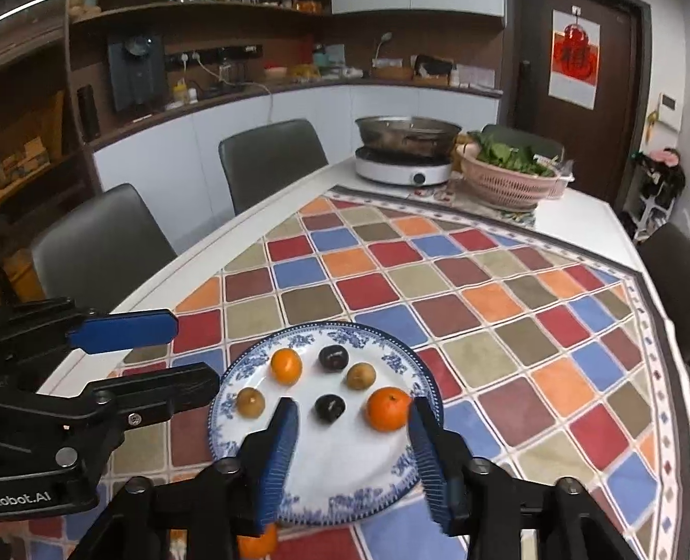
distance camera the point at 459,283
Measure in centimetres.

The point at 459,283 sits about 43.0 centimetres away.

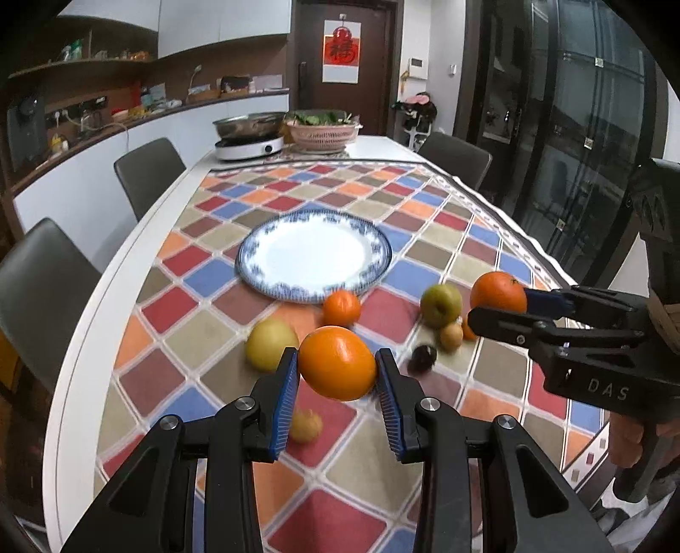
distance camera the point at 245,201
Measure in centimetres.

The point at 245,201 sits about 51.2 centimetres away.

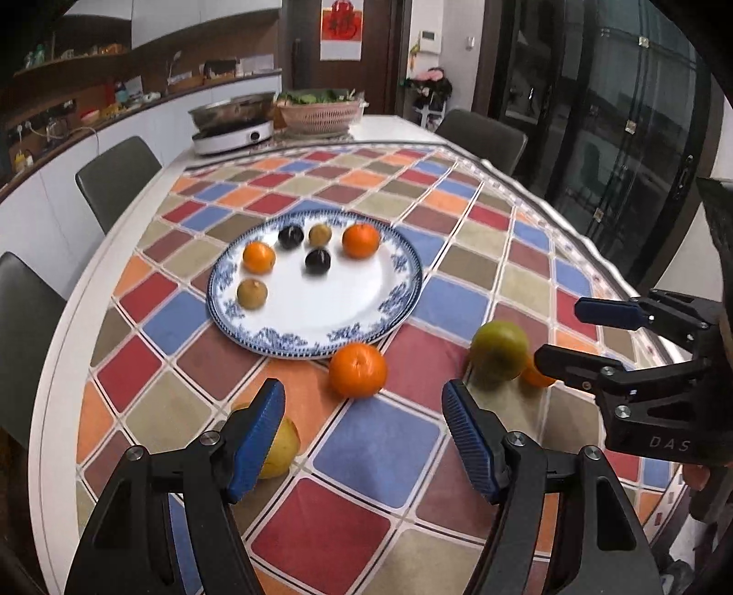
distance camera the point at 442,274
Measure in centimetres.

The point at 442,274 sits about 29.6 centimetres away.

